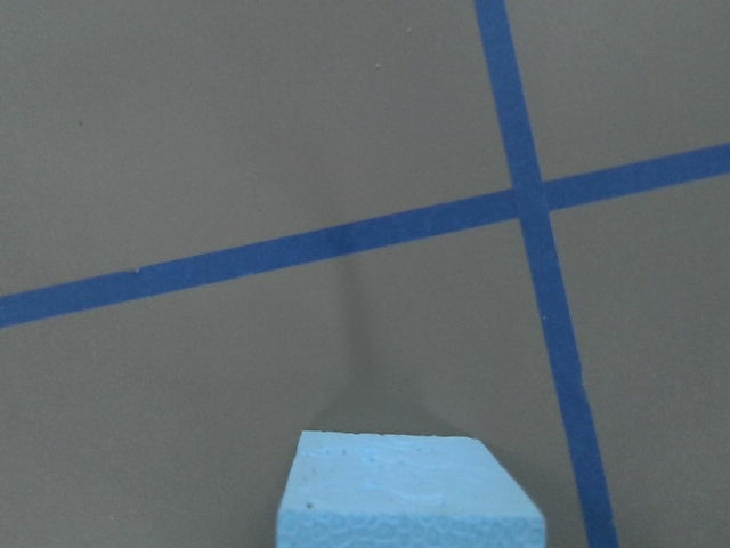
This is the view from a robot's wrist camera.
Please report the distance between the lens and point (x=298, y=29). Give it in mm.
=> approximately 174 mm
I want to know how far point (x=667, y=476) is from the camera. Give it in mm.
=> approximately 177 mm
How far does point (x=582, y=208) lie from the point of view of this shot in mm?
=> approximately 176 mm
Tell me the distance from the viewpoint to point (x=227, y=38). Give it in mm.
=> approximately 174 mm
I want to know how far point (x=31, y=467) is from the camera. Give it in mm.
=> approximately 175 mm
